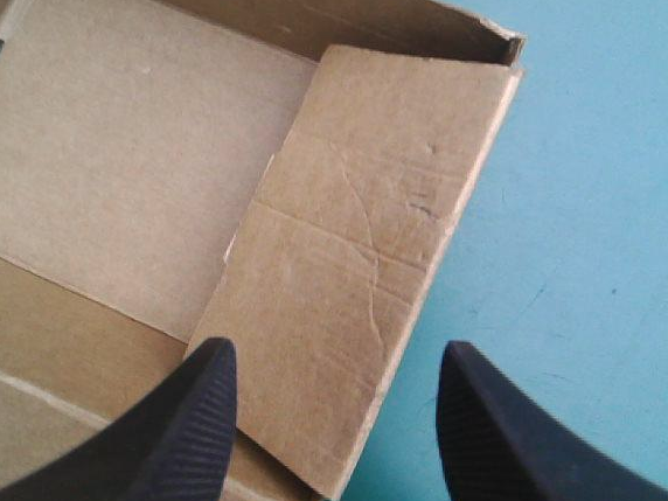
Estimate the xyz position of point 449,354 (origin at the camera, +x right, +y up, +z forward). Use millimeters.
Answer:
(22, -20, 113)

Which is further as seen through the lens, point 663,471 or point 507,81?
point 663,471

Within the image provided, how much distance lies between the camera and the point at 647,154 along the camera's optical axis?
306 millimetres

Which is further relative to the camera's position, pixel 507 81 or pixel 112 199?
pixel 112 199

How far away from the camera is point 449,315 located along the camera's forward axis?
313 millimetres

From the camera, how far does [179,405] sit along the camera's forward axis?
0.090m

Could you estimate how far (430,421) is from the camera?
1.024 ft

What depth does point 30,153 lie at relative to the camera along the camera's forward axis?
0.326 metres

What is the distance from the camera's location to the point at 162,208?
32.0 centimetres

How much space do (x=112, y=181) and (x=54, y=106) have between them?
0.055 metres

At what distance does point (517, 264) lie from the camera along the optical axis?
0.311 metres

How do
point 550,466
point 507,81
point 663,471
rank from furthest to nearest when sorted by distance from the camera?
point 663,471 > point 507,81 > point 550,466

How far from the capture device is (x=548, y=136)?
1.019 ft

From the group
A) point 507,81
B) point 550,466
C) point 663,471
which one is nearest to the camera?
point 550,466

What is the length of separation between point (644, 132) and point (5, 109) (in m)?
0.352

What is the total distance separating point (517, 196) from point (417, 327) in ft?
0.292

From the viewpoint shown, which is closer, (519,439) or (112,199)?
(519,439)

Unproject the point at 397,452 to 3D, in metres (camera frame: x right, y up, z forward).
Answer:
(0.034, -0.107, 0.313)

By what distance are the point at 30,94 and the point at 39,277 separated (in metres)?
0.105

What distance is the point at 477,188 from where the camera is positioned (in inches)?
12.32

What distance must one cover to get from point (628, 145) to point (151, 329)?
272mm

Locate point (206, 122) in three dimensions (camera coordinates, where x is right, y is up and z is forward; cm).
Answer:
(-7.2, 7.2, 32.1)

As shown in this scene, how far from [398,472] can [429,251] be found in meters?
0.164
